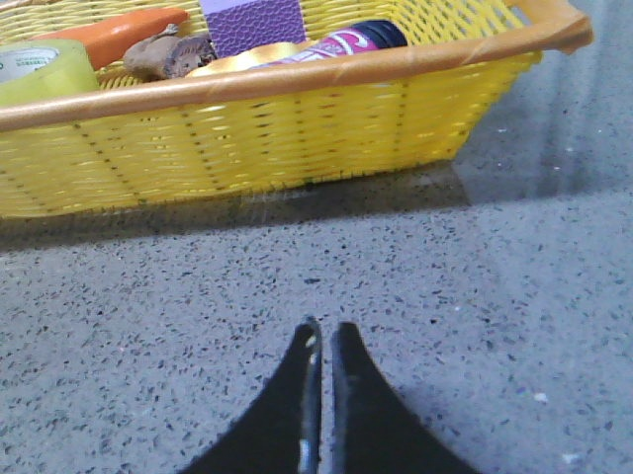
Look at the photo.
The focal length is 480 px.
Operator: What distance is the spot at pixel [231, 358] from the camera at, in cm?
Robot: 16.9 centimeters
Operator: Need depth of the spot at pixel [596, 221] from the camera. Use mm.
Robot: 197 millimeters
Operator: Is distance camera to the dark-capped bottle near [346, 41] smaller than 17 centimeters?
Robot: Nope
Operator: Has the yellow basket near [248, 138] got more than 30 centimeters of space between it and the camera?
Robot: Nope
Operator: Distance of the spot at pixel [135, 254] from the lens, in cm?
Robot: 22.1 centimeters
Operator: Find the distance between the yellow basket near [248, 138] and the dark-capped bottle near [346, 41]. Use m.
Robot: 0.077 meters
